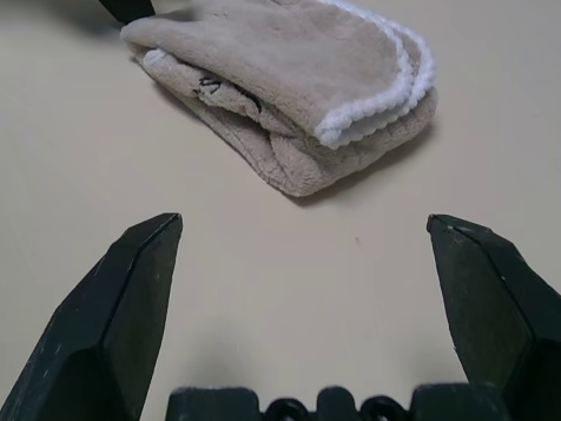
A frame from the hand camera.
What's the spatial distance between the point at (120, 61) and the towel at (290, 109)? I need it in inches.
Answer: 5.4 inches
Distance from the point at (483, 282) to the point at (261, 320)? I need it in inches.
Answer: 3.6 inches
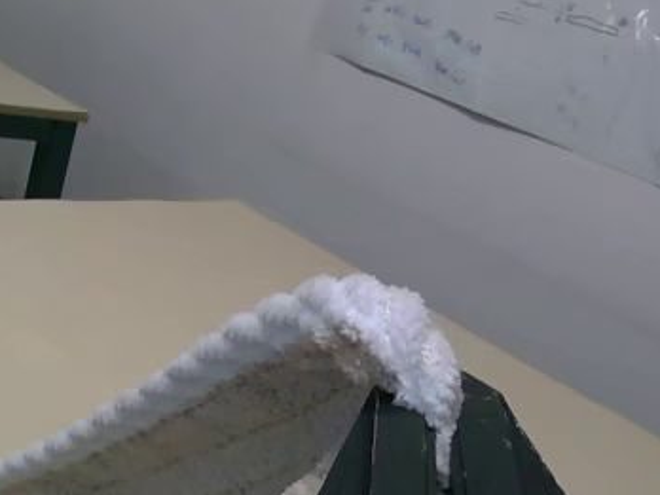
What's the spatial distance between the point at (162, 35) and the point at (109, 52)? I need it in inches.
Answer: 7.3 inches
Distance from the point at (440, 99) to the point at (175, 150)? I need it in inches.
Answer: 26.8 inches
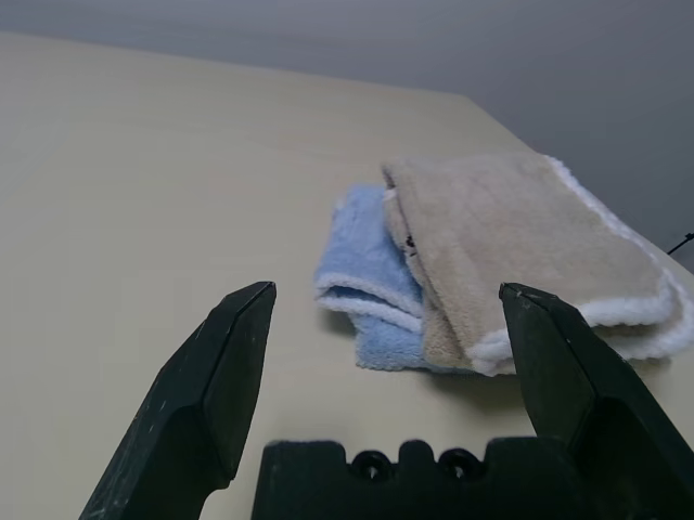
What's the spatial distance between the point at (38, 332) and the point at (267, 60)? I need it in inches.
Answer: 32.6 inches
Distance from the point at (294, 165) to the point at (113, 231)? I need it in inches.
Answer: 8.4 inches
